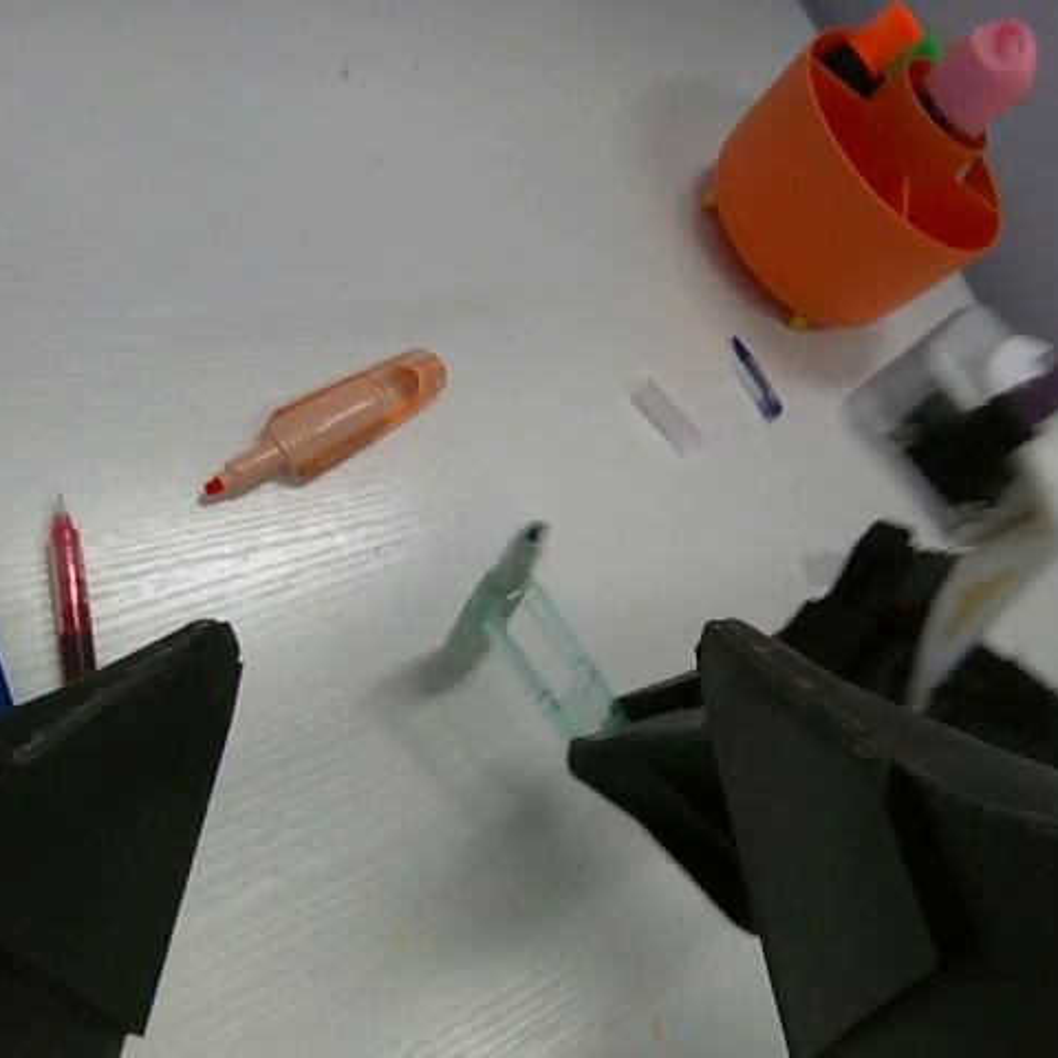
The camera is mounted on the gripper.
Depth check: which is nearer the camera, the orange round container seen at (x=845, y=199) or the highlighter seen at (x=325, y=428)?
The highlighter sits closer.
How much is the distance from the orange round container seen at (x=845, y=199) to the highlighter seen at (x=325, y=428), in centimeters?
Close to 29.5 centimeters.
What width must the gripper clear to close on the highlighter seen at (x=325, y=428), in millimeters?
My estimate is 26 millimeters.
